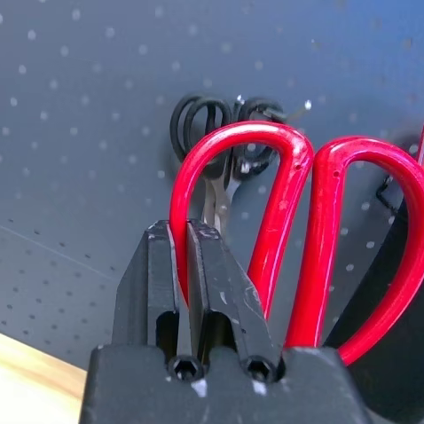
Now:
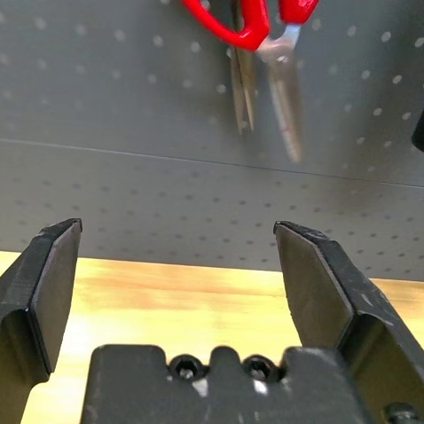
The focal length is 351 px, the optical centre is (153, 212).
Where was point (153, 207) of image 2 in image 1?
[106, 322]
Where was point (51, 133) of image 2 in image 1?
[41, 235]
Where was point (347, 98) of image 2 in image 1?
[291, 289]
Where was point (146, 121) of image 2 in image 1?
[121, 253]
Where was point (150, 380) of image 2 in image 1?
on the gripper
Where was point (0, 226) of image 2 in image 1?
out of view
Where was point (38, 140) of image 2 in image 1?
[28, 237]
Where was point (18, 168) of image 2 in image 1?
[2, 252]
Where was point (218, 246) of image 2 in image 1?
hidden
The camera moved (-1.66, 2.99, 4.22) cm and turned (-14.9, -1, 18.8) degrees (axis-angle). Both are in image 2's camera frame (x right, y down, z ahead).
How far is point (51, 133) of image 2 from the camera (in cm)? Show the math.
In image 1: (41, 235)
Lens distortion: small
Without the rotation = (41, 235) rotated by (14.9, 1, -18.8) degrees = (46, 179)
Parallax in y = 179 - 133 = 46 px
Pixels from centre = 179 - 212 = -33 px
Depth = (focal length * move down - pixels from centre * move ahead) / parallax = (351 * 2.99 - (-33) * 4.22) / 46 = (1049.49 - (-139.26)) / 46 = 1188.75 / 46 = 25.8 cm
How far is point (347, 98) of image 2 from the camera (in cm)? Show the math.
In image 1: (291, 289)
Lens distortion: small
Without the rotation = (291, 289) rotated by (14.9, 1, -18.8) degrees = (300, 149)
Parallax in y = 149 - 98 = 51 px
Pixels from centre = 149 - 212 = -63 px
Depth = (focal length * move down - pixels from centre * move ahead) / parallax = (351 * 2.99 - (-63) * 4.22) / 51 = (1049.49 - (-265.86)) / 51 = 1315.35 / 51 = 25.8 cm
